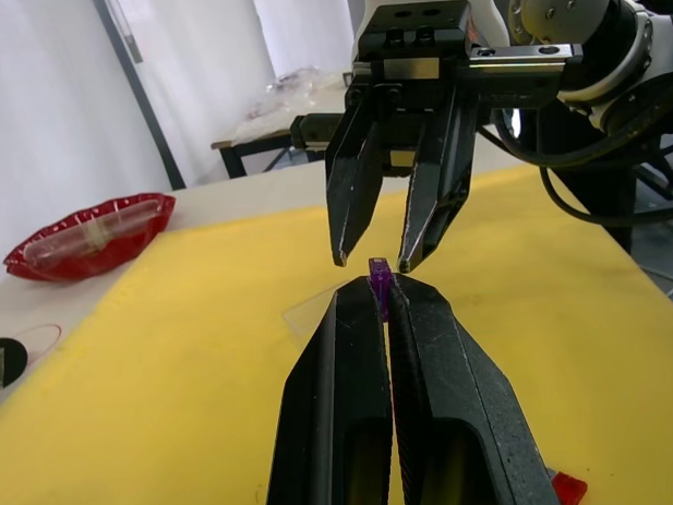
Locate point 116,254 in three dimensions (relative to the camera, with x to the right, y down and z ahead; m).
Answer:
(-0.304, 0.003, 0.590)

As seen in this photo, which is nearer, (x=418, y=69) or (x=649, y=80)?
(x=418, y=69)

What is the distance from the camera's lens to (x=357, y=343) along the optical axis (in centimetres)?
7.0

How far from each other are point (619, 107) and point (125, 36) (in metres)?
1.299

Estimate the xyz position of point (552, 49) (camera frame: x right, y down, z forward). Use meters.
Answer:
(0.079, -0.074, 0.154)

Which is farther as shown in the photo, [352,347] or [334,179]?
[334,179]

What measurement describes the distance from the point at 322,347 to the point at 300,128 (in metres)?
0.154

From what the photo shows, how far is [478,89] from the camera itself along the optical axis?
0.523ft

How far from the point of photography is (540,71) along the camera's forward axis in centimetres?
15.1

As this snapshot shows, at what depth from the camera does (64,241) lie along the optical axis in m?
0.617

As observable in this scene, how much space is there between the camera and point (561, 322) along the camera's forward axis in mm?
275

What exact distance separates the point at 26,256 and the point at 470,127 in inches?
25.48

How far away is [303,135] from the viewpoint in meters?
0.205

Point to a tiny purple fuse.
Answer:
[379,280]

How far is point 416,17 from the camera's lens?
0.162m

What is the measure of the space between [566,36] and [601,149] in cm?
7.0

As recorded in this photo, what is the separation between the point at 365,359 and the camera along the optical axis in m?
0.067

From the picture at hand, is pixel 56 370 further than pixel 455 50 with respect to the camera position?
Yes
